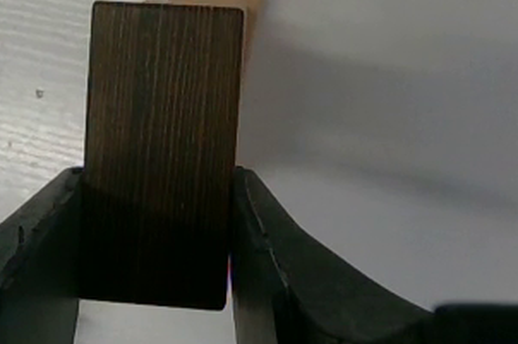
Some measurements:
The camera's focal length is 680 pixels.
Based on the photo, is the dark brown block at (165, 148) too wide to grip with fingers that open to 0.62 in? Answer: yes
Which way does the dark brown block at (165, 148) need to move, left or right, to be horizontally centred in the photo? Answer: right
